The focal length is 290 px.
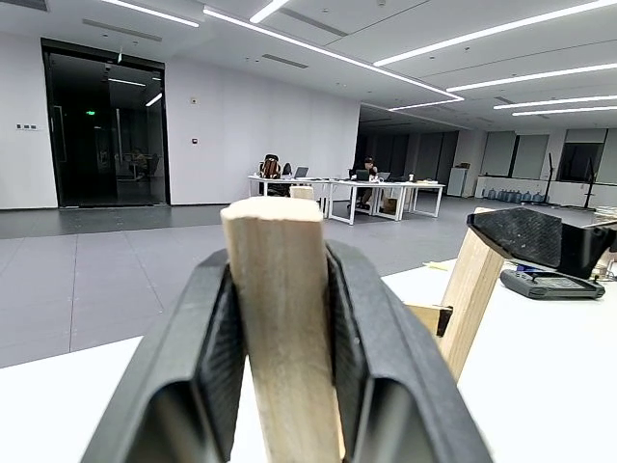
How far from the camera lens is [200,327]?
6.2cm

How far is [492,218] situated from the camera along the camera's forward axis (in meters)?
0.18

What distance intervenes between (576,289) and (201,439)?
893 millimetres

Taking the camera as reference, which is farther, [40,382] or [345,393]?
[40,382]

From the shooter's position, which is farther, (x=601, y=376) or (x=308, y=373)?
(x=601, y=376)

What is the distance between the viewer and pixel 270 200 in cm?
7.7

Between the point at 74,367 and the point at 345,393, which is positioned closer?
the point at 345,393

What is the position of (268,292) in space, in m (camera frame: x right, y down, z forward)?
(-0.009, 0.012, 0.072)

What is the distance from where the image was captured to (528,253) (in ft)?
0.56

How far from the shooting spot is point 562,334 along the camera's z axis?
508 mm

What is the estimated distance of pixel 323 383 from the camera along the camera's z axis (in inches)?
3.19

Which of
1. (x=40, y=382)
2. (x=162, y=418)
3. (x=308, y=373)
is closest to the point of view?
(x=162, y=418)

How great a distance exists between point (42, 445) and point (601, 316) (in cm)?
90.4

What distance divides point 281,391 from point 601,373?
1.831ft

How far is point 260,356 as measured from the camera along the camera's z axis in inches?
3.11

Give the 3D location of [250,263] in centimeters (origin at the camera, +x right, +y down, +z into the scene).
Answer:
(-1.3, 0.5, 7.1)

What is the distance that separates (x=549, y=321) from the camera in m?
0.56

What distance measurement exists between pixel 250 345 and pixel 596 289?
36.30 inches

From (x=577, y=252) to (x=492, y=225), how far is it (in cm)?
4.4

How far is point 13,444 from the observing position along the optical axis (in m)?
0.26

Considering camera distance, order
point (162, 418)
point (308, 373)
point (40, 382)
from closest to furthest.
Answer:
point (162, 418)
point (308, 373)
point (40, 382)

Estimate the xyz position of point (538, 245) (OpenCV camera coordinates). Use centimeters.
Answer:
(13.6, 0.2, 17.0)

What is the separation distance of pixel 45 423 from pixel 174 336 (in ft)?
1.19
